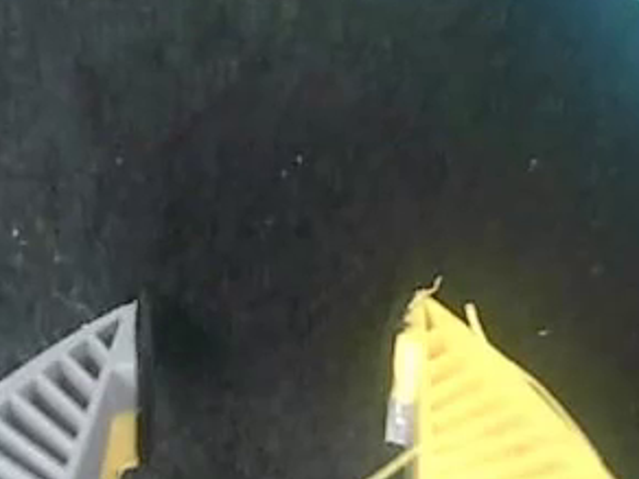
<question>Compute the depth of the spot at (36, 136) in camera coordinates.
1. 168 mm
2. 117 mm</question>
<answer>2</answer>
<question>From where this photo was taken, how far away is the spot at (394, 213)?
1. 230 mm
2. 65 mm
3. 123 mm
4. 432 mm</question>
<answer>3</answer>
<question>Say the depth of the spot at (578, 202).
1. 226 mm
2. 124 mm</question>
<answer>2</answer>
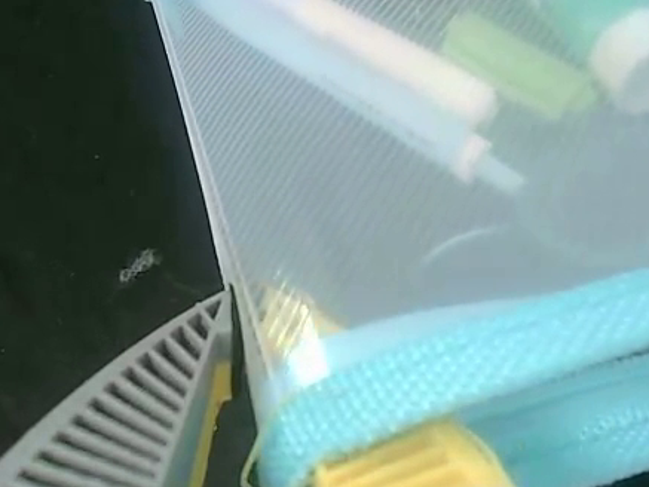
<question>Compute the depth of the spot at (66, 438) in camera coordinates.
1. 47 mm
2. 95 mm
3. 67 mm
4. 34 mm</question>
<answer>2</answer>
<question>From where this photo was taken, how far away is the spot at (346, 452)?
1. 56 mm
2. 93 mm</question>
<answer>2</answer>
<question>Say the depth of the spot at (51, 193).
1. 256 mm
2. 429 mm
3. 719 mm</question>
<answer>1</answer>
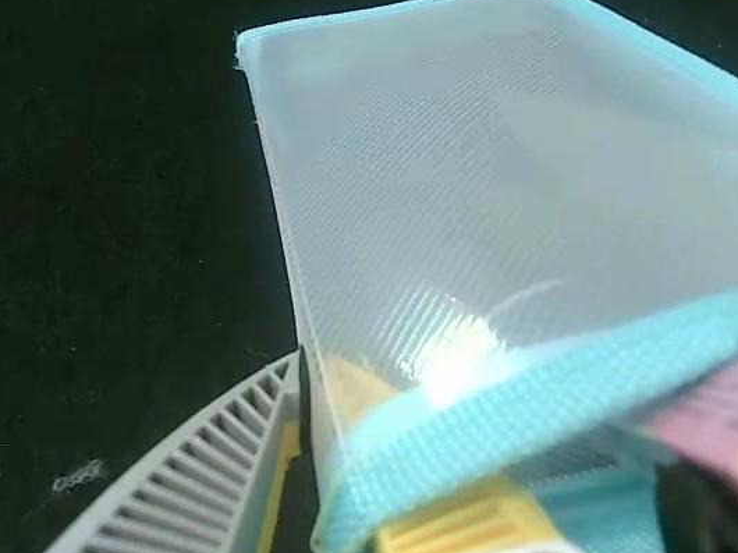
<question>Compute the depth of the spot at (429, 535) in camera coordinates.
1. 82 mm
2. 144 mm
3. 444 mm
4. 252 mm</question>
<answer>1</answer>
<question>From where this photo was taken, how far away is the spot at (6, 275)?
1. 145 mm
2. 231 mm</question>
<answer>2</answer>
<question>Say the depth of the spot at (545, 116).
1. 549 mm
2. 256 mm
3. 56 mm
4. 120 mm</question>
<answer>2</answer>
